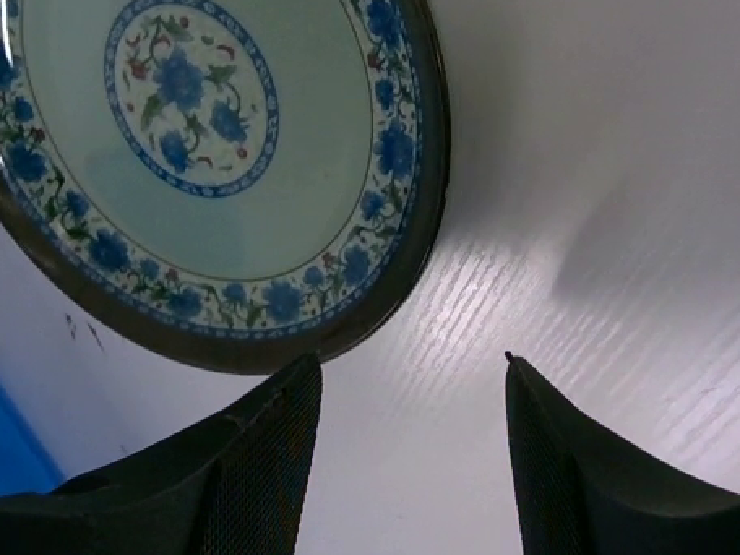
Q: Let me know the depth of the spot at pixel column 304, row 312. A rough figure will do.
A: 183 mm
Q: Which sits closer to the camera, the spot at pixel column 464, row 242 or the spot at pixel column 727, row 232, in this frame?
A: The spot at pixel column 727, row 232
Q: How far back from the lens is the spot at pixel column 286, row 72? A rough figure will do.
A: 157 mm
